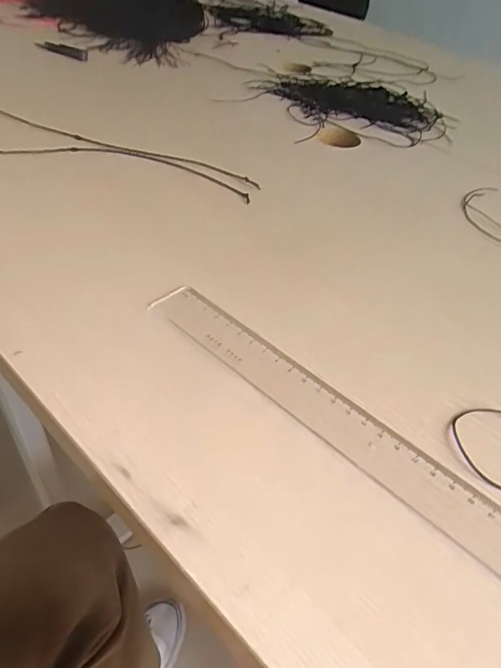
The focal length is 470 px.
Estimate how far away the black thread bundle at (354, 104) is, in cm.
61.3
